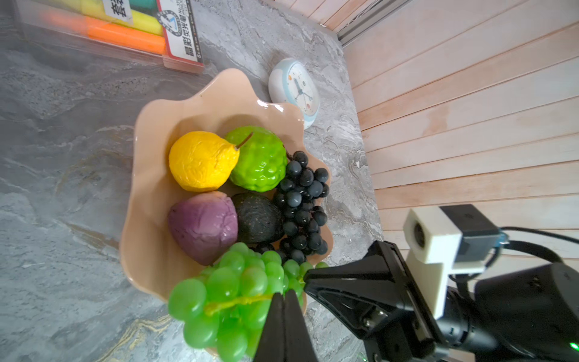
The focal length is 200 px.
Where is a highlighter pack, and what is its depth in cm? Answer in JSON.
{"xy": [125, 28], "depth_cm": 18.5}
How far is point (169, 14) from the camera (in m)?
0.213
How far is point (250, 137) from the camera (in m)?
0.212
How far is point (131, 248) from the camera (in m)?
0.132
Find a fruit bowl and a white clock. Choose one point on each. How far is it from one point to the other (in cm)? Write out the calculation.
Fruit bowl: at (147, 219), depth: about 15.5 cm
White clock: at (295, 90), depth: about 33.6 cm
Difference across the image: about 21.1 cm
Depth difference = 33.6 - 15.5 = 18.1 cm
Straight-line distance = sqrt(difference across the image^2 + depth difference^2) = sqrt(21.1^2 + 18.1^2) = 27.8 cm
